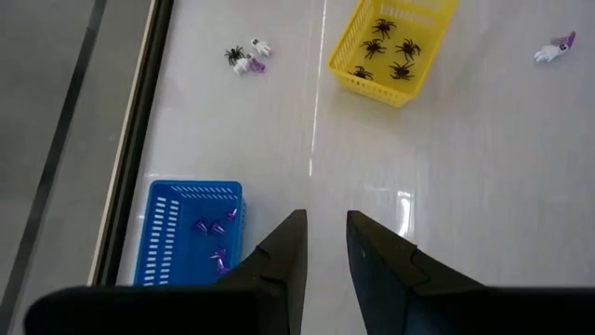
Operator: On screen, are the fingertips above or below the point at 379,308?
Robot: Above.
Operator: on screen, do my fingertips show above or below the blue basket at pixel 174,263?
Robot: Above.
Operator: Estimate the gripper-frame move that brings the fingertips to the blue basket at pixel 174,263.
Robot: Left: 16.8 cm, down: 18.1 cm, forward: 21.4 cm.
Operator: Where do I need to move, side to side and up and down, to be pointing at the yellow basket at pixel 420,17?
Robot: Right: 15.1 cm, up: 11.2 cm.
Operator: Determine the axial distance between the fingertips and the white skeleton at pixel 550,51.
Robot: Approx. 30.6 cm.
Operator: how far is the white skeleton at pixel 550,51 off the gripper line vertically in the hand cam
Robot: Up: 6.8 cm.
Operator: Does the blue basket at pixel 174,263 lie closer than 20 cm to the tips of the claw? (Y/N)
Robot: N.
